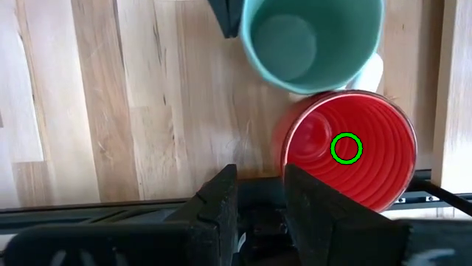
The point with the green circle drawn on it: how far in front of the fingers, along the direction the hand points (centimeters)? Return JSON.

{"estimate_cm": 11.1}

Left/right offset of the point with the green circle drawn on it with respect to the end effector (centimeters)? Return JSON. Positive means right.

{"right_cm": 9.0}

